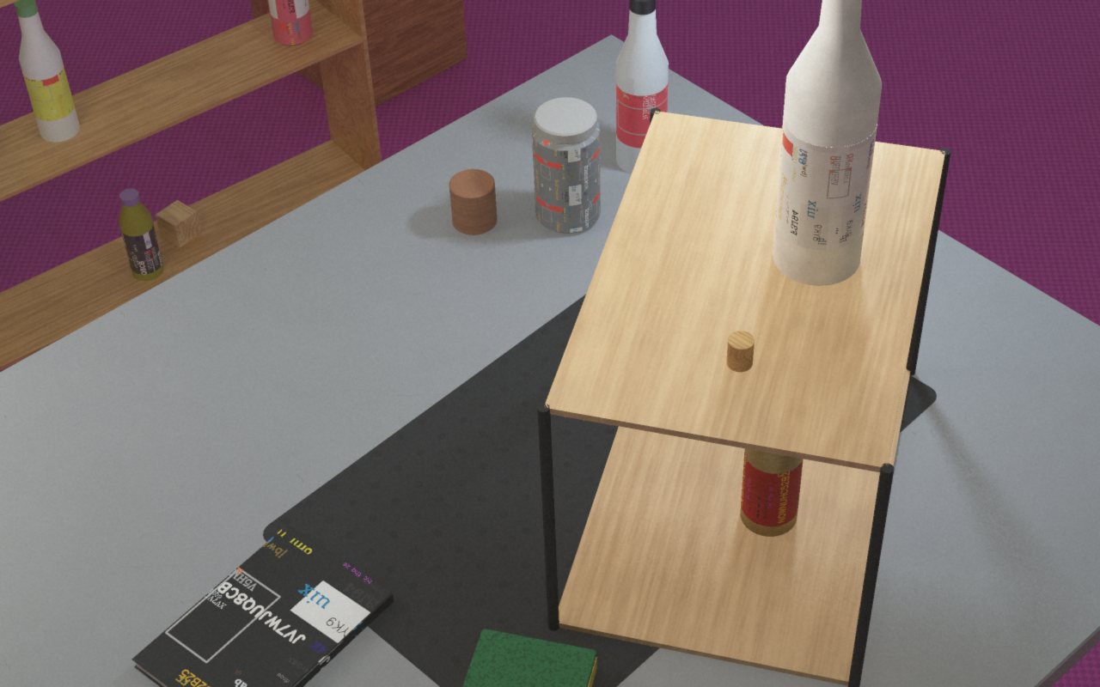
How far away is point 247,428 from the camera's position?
6.016ft

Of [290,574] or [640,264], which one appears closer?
[640,264]

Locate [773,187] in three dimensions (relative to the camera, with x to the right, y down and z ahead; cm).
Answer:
(20.3, -14.2, 162.8)

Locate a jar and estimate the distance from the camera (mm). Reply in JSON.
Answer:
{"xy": [566, 165], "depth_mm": 1962}

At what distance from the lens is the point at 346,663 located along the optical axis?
1619 mm

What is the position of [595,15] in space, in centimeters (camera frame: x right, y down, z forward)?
(10.3, -73.6, 399.6)

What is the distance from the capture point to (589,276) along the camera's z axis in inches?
78.14

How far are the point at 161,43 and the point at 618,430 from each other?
2.47 metres

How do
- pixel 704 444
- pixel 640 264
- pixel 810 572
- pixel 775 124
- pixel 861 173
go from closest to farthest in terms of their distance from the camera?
pixel 861 173, pixel 640 264, pixel 810 572, pixel 704 444, pixel 775 124

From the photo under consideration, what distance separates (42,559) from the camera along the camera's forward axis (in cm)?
171.7

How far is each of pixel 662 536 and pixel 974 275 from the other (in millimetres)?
516

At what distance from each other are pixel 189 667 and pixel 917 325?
0.79 meters

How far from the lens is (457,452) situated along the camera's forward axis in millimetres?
1799

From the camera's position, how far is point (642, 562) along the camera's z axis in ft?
5.52

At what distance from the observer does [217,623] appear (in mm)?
1639

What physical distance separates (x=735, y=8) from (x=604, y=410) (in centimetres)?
271.5

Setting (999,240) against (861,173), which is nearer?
(861,173)

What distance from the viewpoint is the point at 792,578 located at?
1665 mm
